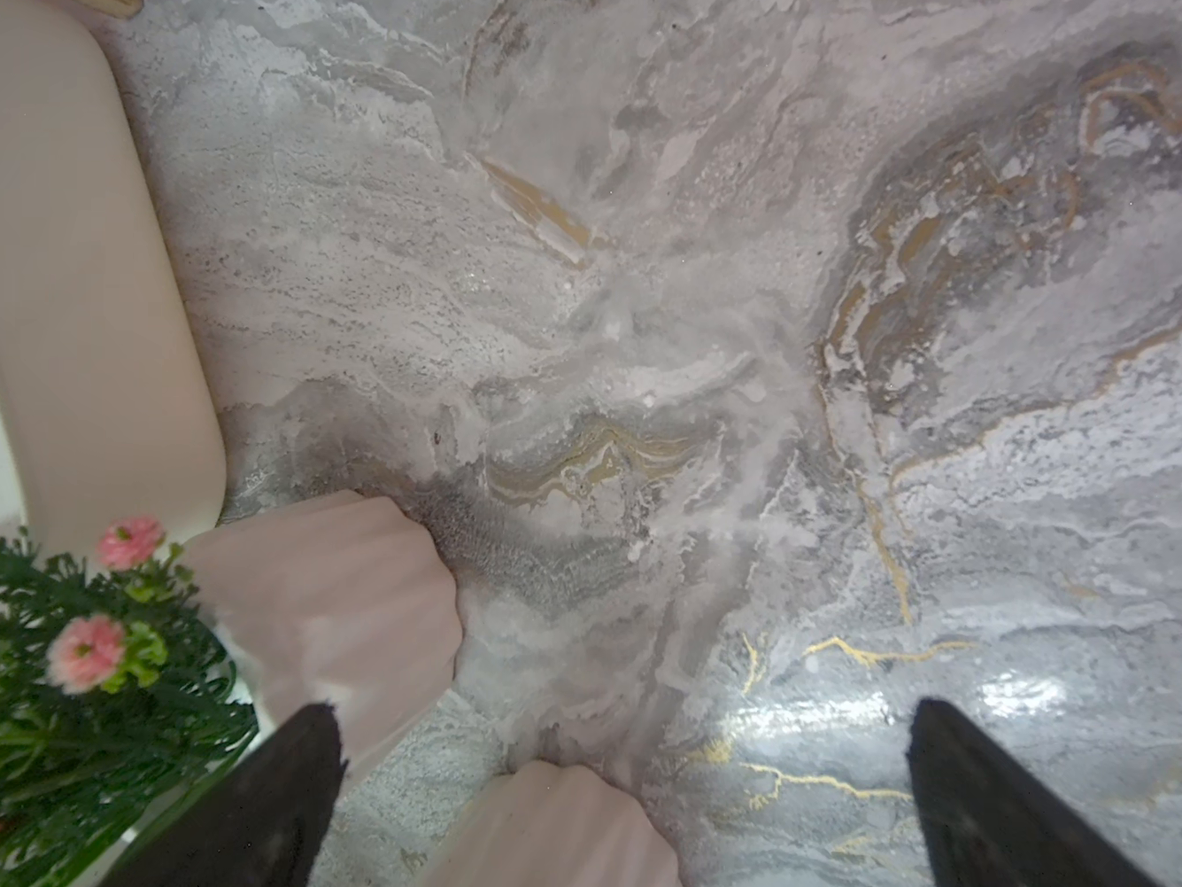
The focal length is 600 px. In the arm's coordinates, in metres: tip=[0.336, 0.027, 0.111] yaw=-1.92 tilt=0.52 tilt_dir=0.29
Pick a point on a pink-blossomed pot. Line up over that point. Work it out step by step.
Pink-blossomed pot: at (323, 579)
Going straight down, the gripper lands at: (723, 552)
Error right in the image ~ -0.113 m
Error up in the image ~ -0.006 m
Image right, in the arm's axes = (cos(yaw), sin(yaw)) = (cos(-1.92), sin(-1.92)) = (-0.342, -0.940)
Image up, in the arm's axes = (-sin(yaw), cos(yaw)) = (0.940, -0.342)
Move = error right * image right + error up * image up = -0.113 * (-0.342, -0.940) + (-0.006) * (0.940, -0.342) = (0.033, 0.108) m
Goal = tip + move = (0.336, 0.027) + (0.033, 0.108) = (0.369, 0.135) m
Distance to move = sqrt(0.033**2 + 0.108**2) = 0.113 m
Lined up to begin with (within 0.02 m)? 0.113 >= 0.02, so no
